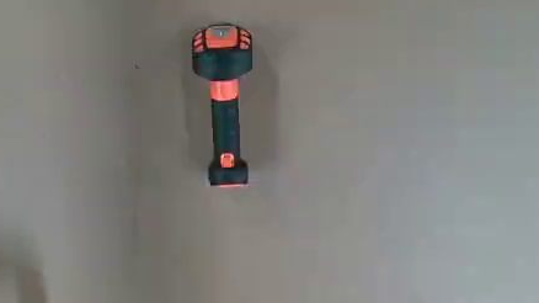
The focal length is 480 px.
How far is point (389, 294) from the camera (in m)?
0.646
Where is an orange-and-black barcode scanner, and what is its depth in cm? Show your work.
Position in the image: (223, 44)
Edges: (222, 24), (222, 185)
Apparent size = 185 - 24 = 161 px
Real size ≈ 19.1 cm
Depth = focal length · real size / apparent size = 480 · 19.1 / 161 = 56.9 cm
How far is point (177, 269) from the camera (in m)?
0.656
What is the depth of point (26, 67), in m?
0.616
